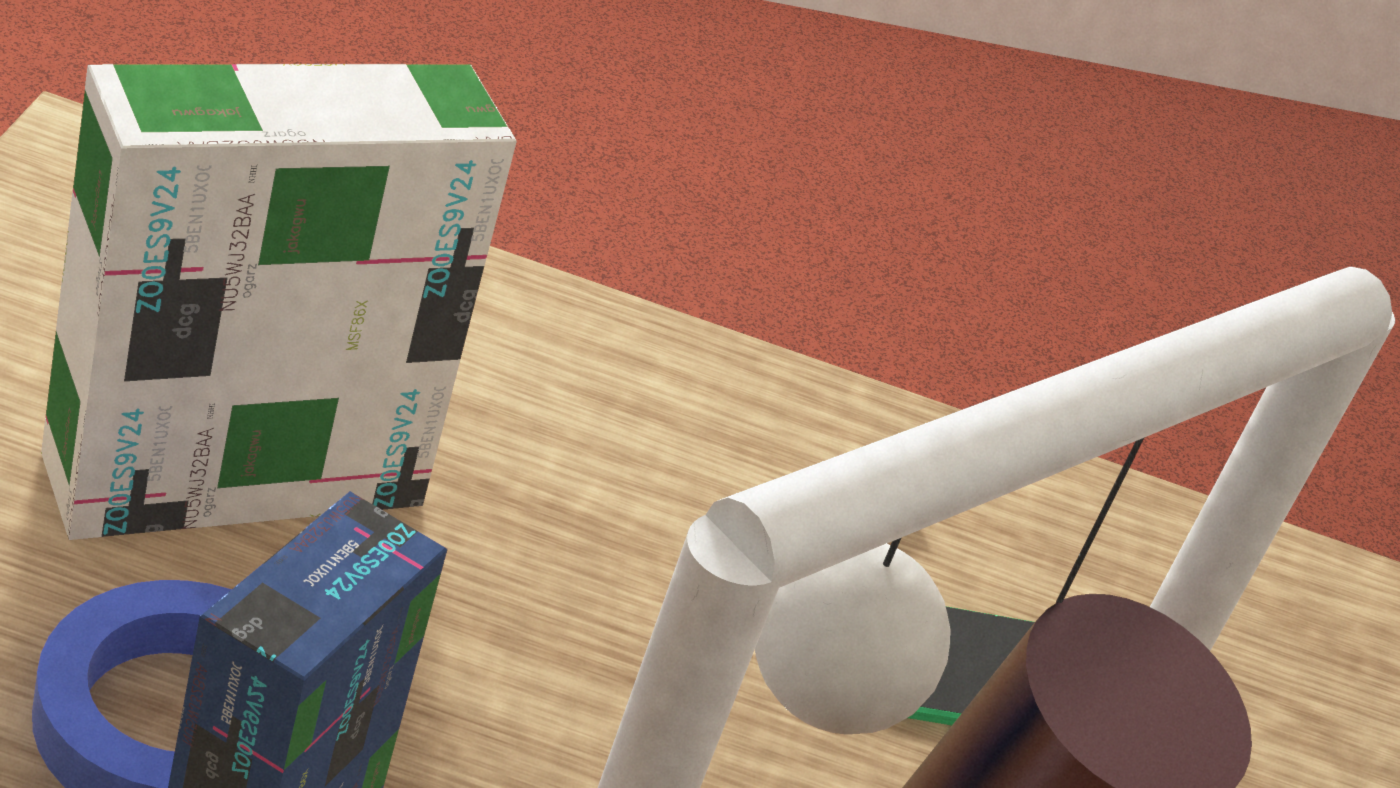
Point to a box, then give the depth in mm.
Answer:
[265,288], 956 mm

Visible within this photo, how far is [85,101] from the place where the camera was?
3.037ft

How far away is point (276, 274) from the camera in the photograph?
37.53 inches

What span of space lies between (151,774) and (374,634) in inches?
6.47

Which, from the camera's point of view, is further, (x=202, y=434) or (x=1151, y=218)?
(x=1151, y=218)

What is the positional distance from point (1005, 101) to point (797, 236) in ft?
1.873

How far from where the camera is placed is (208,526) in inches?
40.69

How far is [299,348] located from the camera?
38.79 inches

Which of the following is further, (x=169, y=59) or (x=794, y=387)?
(x=169, y=59)

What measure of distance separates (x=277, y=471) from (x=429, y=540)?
9.71 inches

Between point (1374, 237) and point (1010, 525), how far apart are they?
2.274 meters

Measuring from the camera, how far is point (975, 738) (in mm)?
756

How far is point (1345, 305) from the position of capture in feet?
2.432

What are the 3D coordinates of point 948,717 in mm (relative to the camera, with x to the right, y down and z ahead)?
(113, 148, 1056)

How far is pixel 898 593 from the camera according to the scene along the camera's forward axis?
64.8 centimetres

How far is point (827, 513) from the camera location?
0.592 meters

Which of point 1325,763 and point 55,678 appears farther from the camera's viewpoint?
point 1325,763

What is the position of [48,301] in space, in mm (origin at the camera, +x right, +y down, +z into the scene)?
(-317, -45, 1125)
